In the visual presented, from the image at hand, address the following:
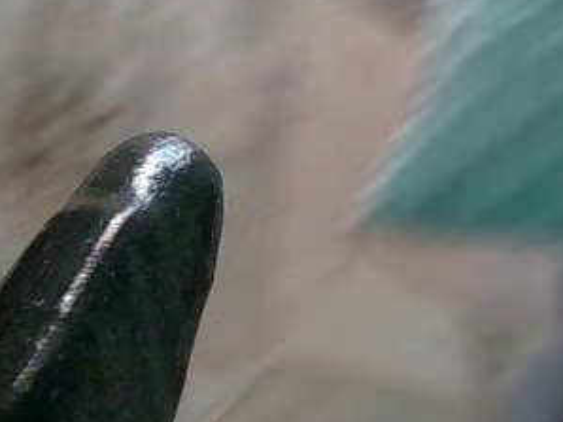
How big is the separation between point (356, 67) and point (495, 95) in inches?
19.78

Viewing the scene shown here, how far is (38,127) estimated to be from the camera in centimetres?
90.0

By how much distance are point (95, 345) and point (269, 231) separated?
2.343 ft

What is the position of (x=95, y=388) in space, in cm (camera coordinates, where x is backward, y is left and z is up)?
(-7.1, 1.6, -1.5)

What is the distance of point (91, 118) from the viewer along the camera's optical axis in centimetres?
88.5

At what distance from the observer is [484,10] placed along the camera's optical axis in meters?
0.36

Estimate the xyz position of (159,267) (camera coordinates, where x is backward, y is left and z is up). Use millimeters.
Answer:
(-85, 12, -6)

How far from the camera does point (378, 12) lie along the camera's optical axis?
0.84 meters

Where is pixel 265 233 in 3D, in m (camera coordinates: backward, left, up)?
(-0.785, 0.014, -0.023)

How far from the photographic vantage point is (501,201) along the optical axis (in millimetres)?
332

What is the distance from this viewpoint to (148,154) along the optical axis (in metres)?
0.10

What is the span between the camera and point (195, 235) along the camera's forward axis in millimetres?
96

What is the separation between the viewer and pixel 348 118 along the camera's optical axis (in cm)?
80.8

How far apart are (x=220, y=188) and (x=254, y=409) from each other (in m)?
0.63

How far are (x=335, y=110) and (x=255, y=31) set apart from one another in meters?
0.14

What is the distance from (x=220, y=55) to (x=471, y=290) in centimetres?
38.6

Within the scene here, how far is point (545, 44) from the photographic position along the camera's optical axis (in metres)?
0.33

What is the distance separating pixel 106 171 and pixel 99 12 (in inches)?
35.46
